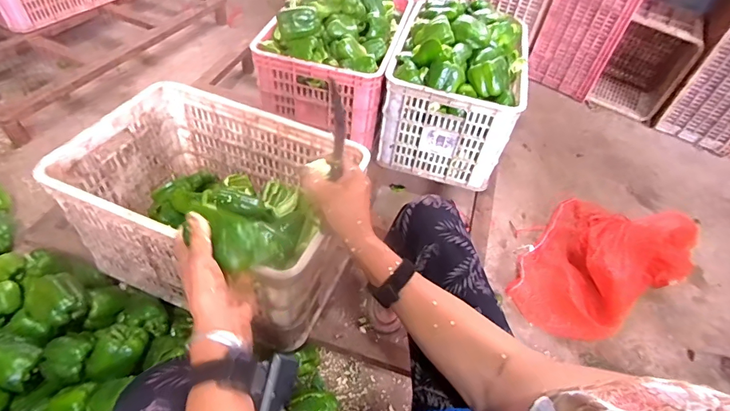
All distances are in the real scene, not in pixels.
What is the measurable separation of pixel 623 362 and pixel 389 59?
90.8 cm

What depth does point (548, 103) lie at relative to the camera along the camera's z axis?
146.0 cm

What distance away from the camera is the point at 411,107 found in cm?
103.8

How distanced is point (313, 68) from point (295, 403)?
746 mm

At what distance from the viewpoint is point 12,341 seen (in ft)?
2.573

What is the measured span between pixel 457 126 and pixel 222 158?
0.584 meters

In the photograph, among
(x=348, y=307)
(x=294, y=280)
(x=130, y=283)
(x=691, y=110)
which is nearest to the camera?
(x=294, y=280)

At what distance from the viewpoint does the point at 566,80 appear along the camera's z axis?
1.441 metres

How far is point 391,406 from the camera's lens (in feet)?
2.918

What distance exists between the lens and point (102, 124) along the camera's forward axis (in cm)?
82.4

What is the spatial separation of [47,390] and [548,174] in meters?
1.346

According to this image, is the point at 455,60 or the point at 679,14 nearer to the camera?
the point at 455,60

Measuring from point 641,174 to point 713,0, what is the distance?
19.17 inches

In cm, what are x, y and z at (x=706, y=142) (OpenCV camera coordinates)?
(100.9, -18.7, 124.5)

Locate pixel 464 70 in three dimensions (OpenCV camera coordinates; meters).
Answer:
(0.237, -0.319, 0.998)

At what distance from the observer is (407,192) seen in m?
1.278

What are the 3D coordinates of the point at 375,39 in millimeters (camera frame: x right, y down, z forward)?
(25, -422, 1072)

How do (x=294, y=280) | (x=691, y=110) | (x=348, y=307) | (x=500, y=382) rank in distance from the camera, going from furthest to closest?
(x=691, y=110) > (x=348, y=307) > (x=294, y=280) > (x=500, y=382)

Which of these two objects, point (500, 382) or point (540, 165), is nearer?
point (500, 382)

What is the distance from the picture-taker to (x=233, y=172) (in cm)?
104.0

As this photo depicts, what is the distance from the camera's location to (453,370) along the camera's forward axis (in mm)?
474

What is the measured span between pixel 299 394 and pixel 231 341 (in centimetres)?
49.5

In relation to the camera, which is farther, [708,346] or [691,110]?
[691,110]
